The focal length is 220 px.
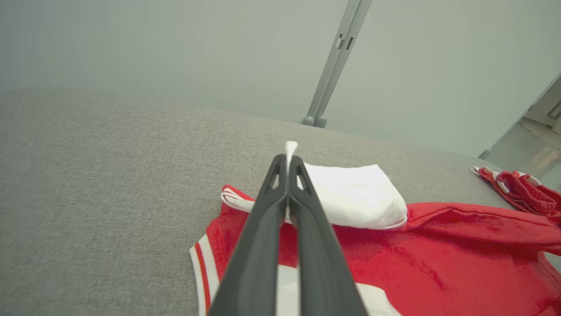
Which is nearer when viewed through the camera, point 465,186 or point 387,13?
point 465,186

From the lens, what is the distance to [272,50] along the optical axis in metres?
0.562

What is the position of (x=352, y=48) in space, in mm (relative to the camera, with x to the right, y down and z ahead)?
(205, -289, 602)

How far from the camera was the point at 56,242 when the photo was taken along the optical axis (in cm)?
13.6

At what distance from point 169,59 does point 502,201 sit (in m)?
0.752

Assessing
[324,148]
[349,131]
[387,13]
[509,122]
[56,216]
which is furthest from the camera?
[509,122]

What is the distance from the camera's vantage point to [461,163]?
437 millimetres

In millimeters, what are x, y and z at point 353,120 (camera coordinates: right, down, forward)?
(261, -106, 755)

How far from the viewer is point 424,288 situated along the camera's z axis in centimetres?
17.6

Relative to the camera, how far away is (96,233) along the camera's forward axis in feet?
0.485

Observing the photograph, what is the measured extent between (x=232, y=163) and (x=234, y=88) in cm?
41.6

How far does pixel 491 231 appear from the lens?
22.6 centimetres

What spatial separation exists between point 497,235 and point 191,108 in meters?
0.424

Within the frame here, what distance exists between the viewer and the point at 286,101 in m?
0.654

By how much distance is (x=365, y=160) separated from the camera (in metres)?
0.323

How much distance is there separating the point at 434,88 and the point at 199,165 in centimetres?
83.5

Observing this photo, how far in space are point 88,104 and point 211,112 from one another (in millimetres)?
156

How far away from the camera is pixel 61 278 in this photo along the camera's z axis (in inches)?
4.82

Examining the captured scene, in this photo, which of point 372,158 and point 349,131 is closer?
point 372,158

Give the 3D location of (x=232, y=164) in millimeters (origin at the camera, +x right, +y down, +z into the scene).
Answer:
(-53, 16, 238)

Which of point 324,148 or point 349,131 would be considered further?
point 349,131

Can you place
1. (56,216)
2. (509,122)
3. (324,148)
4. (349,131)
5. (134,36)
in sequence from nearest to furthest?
(56,216) < (324,148) < (134,36) < (349,131) < (509,122)

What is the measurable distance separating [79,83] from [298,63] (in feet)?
1.870
